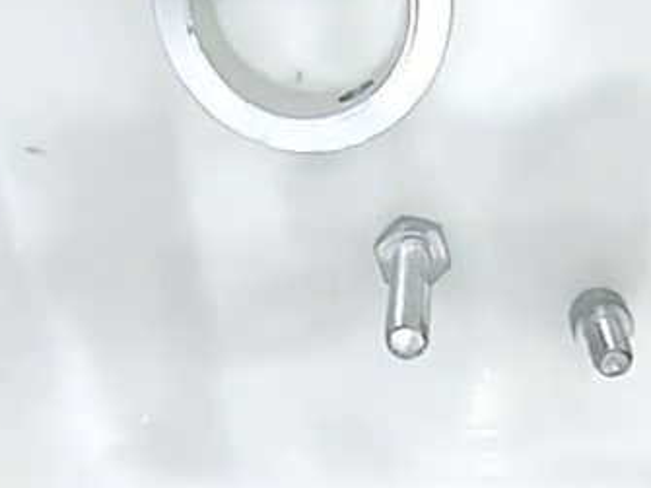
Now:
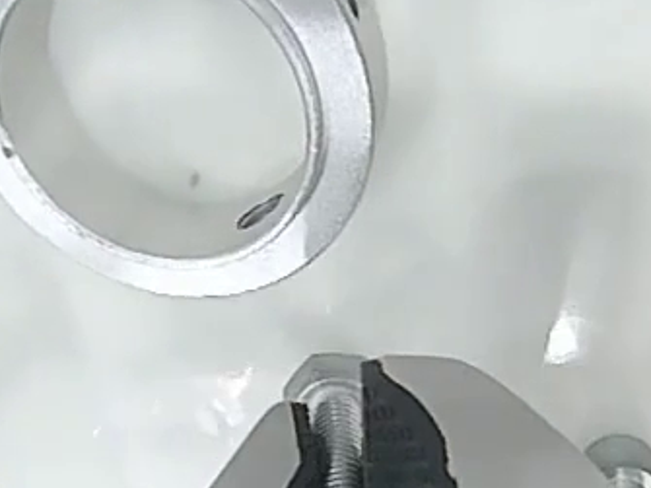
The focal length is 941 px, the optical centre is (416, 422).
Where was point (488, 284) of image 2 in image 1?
[508, 160]
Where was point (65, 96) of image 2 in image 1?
[215, 4]
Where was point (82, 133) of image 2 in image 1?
[224, 33]
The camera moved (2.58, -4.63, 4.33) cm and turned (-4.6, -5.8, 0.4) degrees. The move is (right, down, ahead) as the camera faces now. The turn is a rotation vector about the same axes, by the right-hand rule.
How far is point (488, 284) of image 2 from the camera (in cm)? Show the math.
Match in image 1: (508, 160)
Lens distortion: small
With the camera's turn undone = (508, 160) rotated by (4.6, 5.8, -0.4) degrees = (607, 71)
Disparity in y = 71 − 284 = -213 px
Pixels from centre = 71 − 422 = -351 px
Depth = (focal length × move down − pixels from centre × move ahead) / disparity = (941 × (-4.63) − (-351) × 4.33) / (-213) = (-4356.83 − (-1519.83)) / (-213) = -2837 / (-213) = 13.3 cm
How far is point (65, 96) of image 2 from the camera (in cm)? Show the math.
Match in image 1: (215, 4)
Lens distortion: small
With the camera's turn undone = (215, 4) rotated by (4.6, 5.8, -0.4) degrees = (304, -81)
Disparity in x = 304 − 65 = 239 px
Pixels from centre = 304 − 416 = -112 px
Depth = (focal length × move right − pixels from centre × move ahead) / disparity = (941 × 2.58 − (-112) × 4.33) / 239 = (2427.78 − (-484.96)) / 239 = 2912.74 / 239 = 12.2 cm
